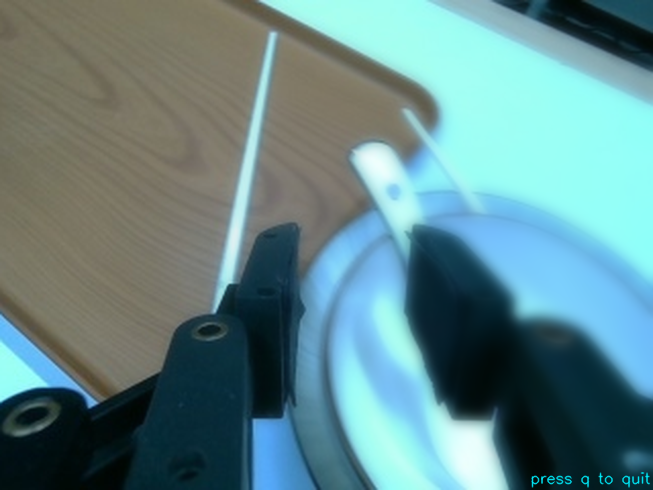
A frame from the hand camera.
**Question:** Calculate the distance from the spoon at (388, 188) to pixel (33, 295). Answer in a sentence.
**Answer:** A string stretched from the spoon at (388, 188) to pixel (33, 295) would measure 0.166 metres.

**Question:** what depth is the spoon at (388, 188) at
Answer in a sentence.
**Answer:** Along the camera's viewing axis, the spoon at (388, 188) is 0.151 metres out.

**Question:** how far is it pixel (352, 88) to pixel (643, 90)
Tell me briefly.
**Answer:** The Euclidean distance from pixel (352, 88) to pixel (643, 90) measures 0.256 metres.

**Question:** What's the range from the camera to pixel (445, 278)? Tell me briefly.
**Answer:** Along the camera's viewing axis, pixel (445, 278) is 0.083 metres out.

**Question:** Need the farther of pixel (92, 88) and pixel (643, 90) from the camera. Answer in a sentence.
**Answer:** Ranking pixel (92, 88) and pixel (643, 90) by depth, the farther comes out as pixel (643, 90).

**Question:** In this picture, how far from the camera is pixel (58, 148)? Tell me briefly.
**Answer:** Along the camera's viewing axis, pixel (58, 148) is 0.245 metres out.

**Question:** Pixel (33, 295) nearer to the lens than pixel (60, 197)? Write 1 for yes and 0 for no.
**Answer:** 1

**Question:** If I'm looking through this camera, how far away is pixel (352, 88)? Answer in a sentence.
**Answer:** Relative to the camera, pixel (352, 88) sits at a depth of 0.306 metres.

